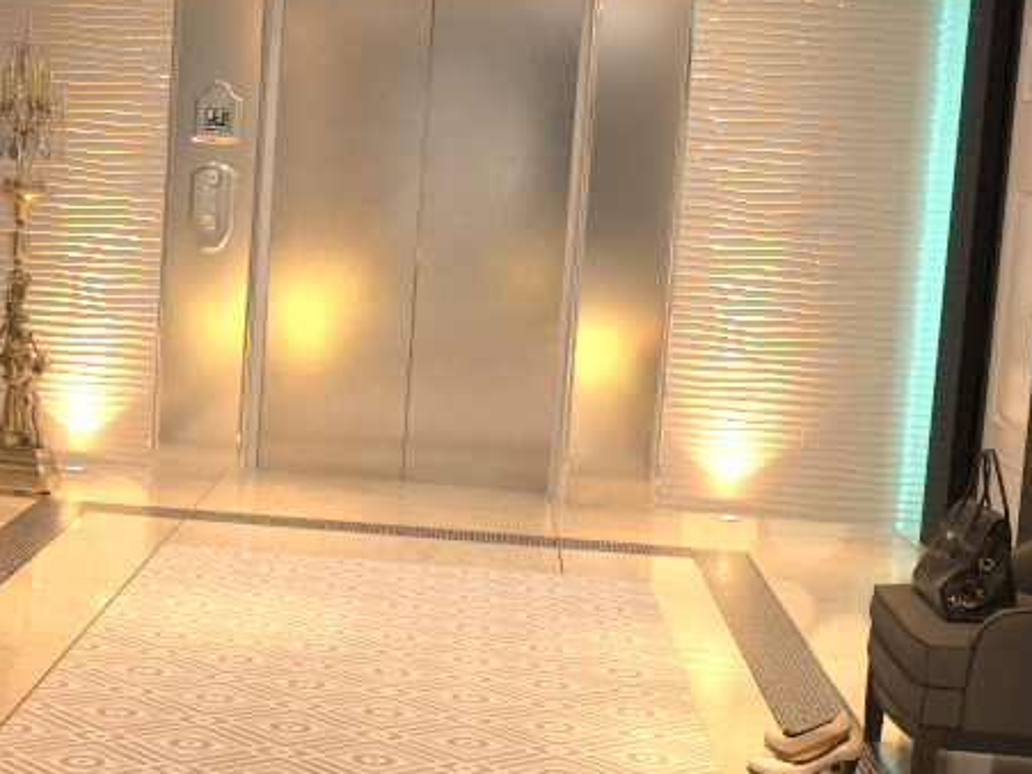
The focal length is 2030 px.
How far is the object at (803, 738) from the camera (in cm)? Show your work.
Endpoints: (766, 755), (853, 722)
Physical span ≈ 20.3 cm
Span in pixels = √((853 - 766)² + (755 - 722)²) = 93 px
Distance = focal length · physical span / span in pixels = 2030 · 20.3 / 93 = 443.1 cm
